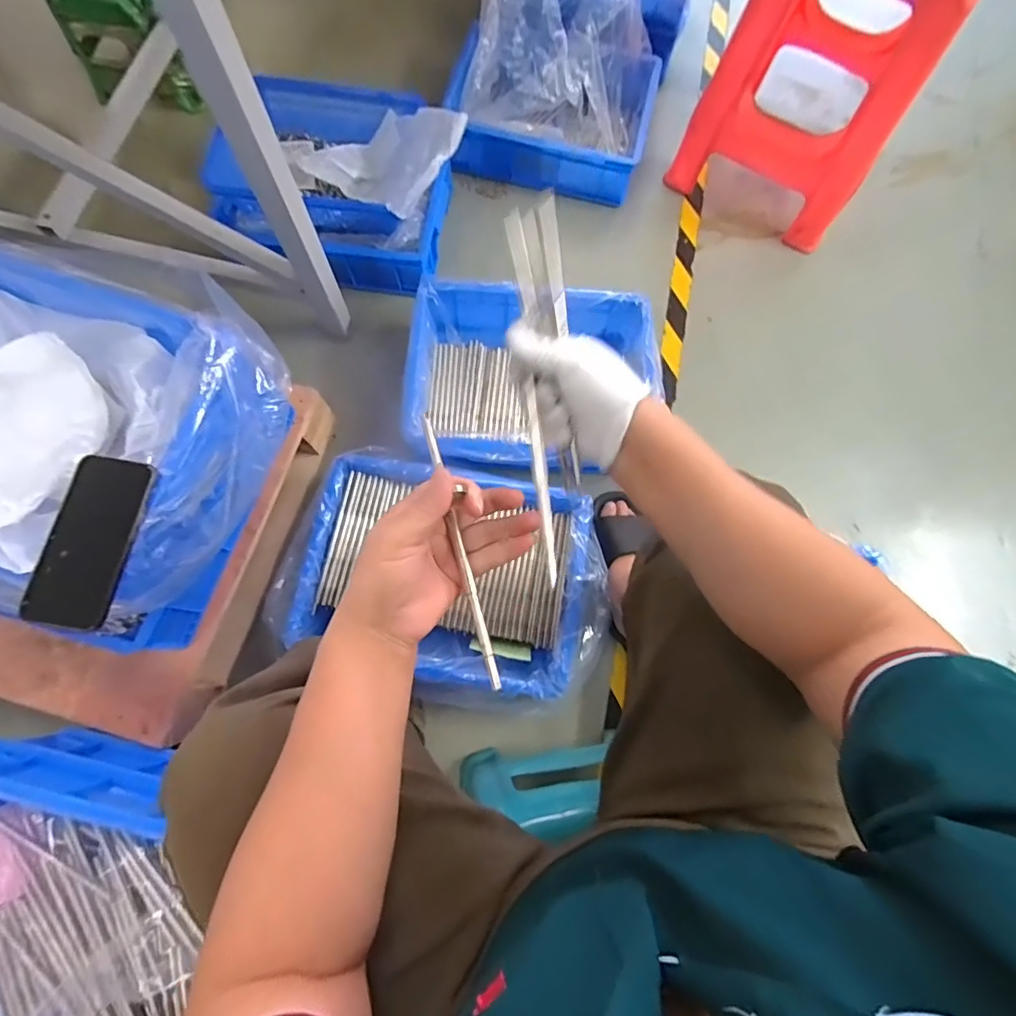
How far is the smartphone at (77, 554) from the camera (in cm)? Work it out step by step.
Opposite edges: (117, 458), (58, 627)
Actual span across the view ≈ 16.9 cm
Apparent span = sqrt((117 - 58)^2 + (627 - 458)^2) = 179 px
Focal length ≈ 510 px
Depth = focal length * actual span / apparent span = 510 * 16.9 / 179 = 48.2 cm
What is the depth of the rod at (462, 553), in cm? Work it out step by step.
Opposite edges: (426, 415), (498, 691)
Actual span across the view ≈ 21.0 cm
Apparent span = sqrt((498 - 426)^2 + (691 - 415)^2) = 285 px
Depth = focal length * actual span / apparent span = 510 * 21.0 / 285 = 37.6 cm
